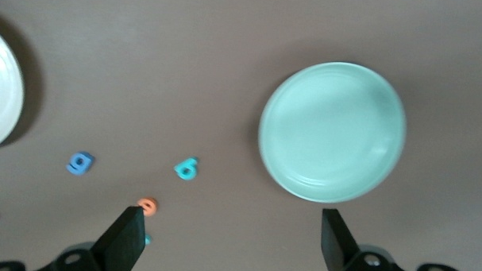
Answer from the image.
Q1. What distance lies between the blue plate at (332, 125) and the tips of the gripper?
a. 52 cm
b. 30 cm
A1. b

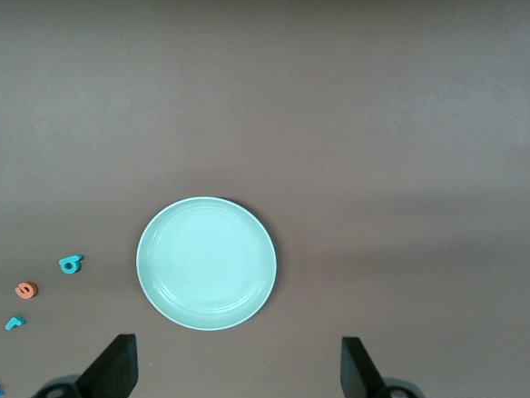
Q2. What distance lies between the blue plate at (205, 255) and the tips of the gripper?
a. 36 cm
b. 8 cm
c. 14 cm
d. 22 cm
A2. a

